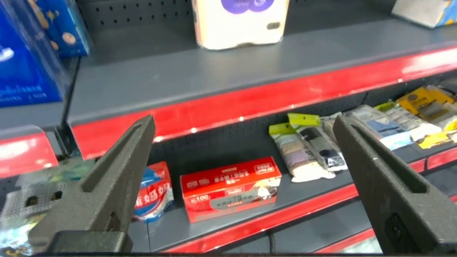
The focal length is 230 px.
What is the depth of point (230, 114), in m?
0.308
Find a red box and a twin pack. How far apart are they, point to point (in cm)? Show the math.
Red box: at (224, 190), depth ≈ 53.1 cm
Twin pack: at (154, 199), depth ≈ 55.3 cm
Difference in the image plane ≈ 16.8 cm
Depth difference = 55.3 - 53.1 = 2.2 cm
Straight-line distance = √(difference in the image plane² + depth difference²) = √(16.8² + 2.2²) = 16.9 cm
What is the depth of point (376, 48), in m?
0.383
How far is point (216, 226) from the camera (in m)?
0.578
